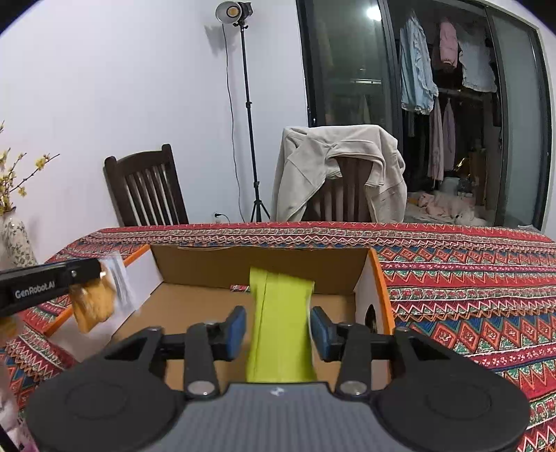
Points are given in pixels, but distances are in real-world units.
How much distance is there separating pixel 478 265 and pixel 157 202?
1.100 meters

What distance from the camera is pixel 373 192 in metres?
1.001

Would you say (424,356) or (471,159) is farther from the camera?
(471,159)

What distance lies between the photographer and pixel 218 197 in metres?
1.551

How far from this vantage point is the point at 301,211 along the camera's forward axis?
108.2 centimetres

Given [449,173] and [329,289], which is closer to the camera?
[329,289]

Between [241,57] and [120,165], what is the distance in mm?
1213

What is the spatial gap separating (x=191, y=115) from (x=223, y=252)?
1.209 meters

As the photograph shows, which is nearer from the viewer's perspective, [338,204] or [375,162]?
[375,162]

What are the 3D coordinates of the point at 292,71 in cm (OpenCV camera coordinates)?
(9.5, -123.9, 146.7)

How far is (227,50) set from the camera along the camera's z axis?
1.337 metres

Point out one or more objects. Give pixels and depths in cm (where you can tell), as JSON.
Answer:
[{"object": "open box", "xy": [257, 267]}, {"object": "light stand", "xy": [248, 115], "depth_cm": 153.9}, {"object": "orange-brown snack packet", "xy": [93, 306]}, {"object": "lime-green packet", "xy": [281, 327], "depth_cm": 12.2}, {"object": "small red wrapper", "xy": [240, 287], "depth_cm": 36.3}]

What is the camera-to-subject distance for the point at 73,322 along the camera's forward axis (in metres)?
0.218

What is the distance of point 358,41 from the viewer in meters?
1.380

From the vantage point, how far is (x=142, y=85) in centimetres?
82.7

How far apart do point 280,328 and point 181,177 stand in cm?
124.3

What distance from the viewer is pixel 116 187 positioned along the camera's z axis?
760mm

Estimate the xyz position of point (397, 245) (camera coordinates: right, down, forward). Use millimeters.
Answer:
(223, -10, 449)
